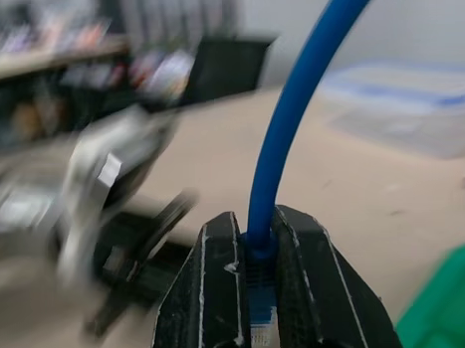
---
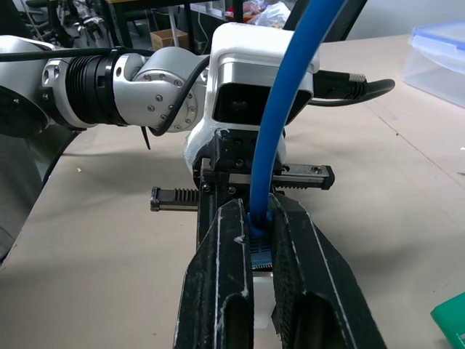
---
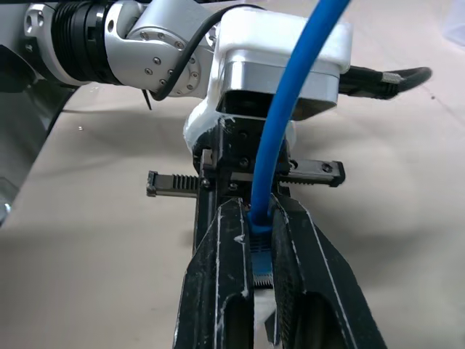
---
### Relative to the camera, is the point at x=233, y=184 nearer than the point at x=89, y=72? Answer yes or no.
yes

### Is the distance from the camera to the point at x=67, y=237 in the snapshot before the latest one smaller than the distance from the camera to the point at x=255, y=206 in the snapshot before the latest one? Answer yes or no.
no

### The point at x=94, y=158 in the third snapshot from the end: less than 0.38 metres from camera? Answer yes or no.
yes

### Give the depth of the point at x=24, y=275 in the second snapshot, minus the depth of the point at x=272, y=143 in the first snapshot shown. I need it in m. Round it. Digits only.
0.13

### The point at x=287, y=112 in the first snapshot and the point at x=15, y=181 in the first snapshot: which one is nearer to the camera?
point at x=287, y=112 in the first snapshot

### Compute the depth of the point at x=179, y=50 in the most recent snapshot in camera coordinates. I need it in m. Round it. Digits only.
0.18

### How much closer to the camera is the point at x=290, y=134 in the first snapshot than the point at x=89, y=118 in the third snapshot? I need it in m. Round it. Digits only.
0.20

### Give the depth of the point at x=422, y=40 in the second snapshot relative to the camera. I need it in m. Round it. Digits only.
0.36

